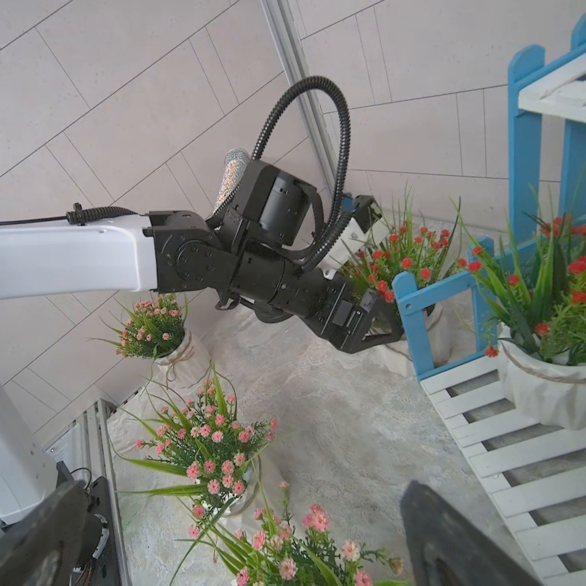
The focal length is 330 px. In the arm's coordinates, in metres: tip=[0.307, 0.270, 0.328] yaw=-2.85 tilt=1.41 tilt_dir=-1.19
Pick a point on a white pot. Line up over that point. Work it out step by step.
White pot: pixel (574, 397)
Going straight down, the gripper lands: below the image
Gap right in the image: about 0.188 m
Gap up in the image: about 0.136 m
Image right, in the arm's axes = (cos(yaw), sin(yaw)) = (cos(-2.85), sin(-2.85)) = (-0.958, -0.287)
Image up, in the arm's axes = (-sin(yaw), cos(yaw)) = (0.287, -0.958)
Move = gap right * image right + gap up * image up = 0.188 * (-0.958, -0.287) + 0.136 * (0.287, -0.958) = (-0.141, -0.184) m
Goal = tip + move = (0.307, 0.270) + (-0.141, -0.184) = (0.166, 0.086) m
Distance to move = sqrt((-0.141)^2 + (-0.184)^2) = 0.232 m
Lined up to begin with (within 0.02 m)? 0.232 >= 0.02, so no
